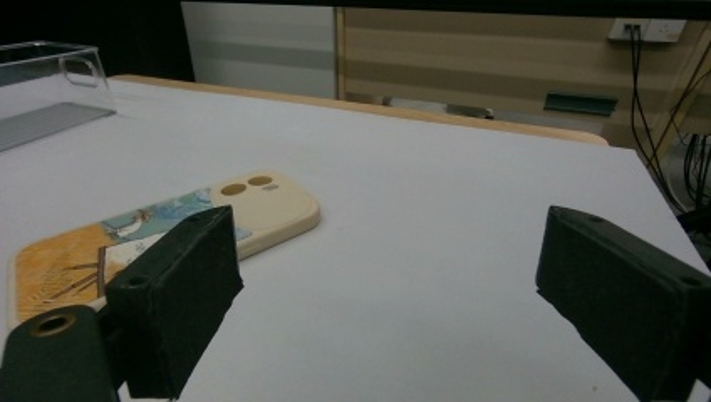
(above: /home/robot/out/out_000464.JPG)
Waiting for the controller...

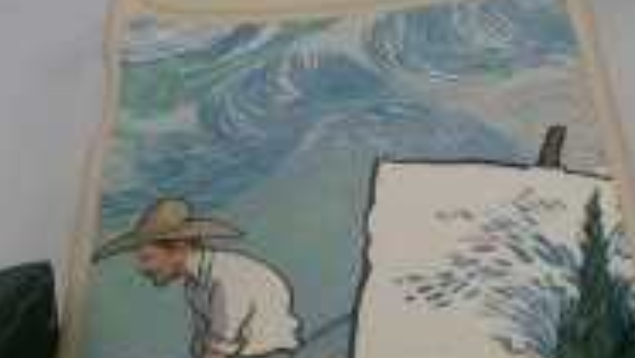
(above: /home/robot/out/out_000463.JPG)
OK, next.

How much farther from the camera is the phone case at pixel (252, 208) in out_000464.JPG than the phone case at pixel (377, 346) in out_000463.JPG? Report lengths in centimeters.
16.4 cm.
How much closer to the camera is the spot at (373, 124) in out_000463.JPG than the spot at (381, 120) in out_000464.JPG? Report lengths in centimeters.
31.8 cm.
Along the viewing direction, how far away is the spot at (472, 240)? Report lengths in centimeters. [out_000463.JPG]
8.8 cm.
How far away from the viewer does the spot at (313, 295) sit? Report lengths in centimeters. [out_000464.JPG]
19.7 cm.
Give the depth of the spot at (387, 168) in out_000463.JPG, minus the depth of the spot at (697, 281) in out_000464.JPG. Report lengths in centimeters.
3.4 cm.
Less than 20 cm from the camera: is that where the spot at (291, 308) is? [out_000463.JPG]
Yep.
